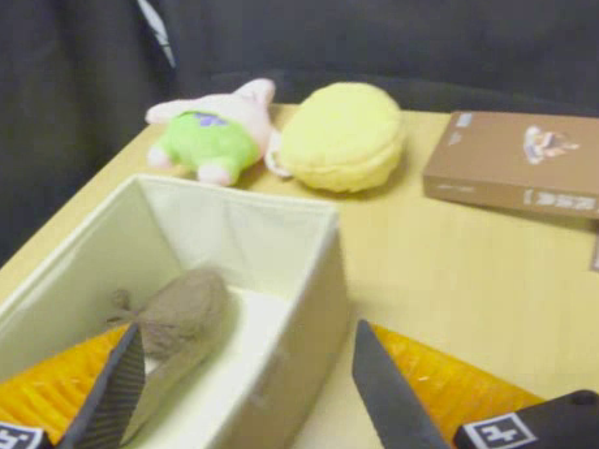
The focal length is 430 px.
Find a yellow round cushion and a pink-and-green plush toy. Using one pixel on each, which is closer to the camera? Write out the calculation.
Yellow round cushion: pixel (343, 133), depth ≈ 51.4 cm
Pink-and-green plush toy: pixel (216, 139), depth ≈ 57.6 cm
Compare the depths: 51.4 < 57.6
Answer: yellow round cushion
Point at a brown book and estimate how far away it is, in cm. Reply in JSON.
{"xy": [517, 159], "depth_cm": 45.6}
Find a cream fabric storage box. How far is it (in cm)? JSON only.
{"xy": [169, 228], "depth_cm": 41.6}
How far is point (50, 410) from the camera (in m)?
0.083
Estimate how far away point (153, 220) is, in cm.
41.6
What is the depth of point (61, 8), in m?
0.756
